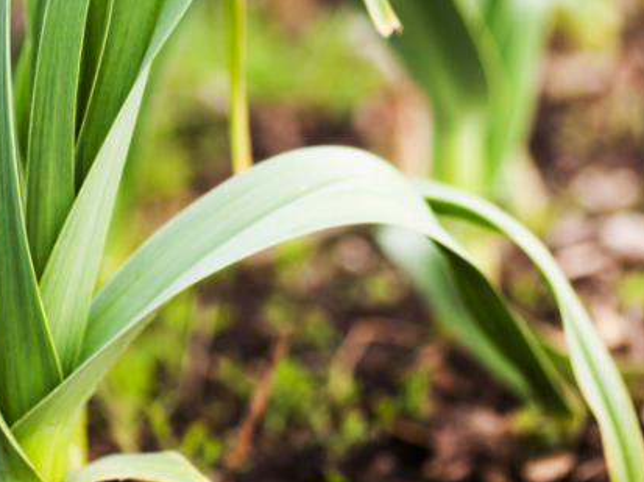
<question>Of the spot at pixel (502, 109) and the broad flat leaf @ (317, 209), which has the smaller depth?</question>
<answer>The broad flat leaf @ (317, 209) is the nearer one.</answer>
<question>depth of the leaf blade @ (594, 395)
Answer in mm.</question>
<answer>Close to 421 mm.</answer>
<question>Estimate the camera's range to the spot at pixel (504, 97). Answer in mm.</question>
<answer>673 mm.</answer>
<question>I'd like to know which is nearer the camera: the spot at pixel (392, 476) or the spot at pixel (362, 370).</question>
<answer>The spot at pixel (392, 476), it seems.</answer>
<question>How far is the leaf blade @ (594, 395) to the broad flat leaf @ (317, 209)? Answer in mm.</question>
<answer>Estimated: 128 mm.</answer>
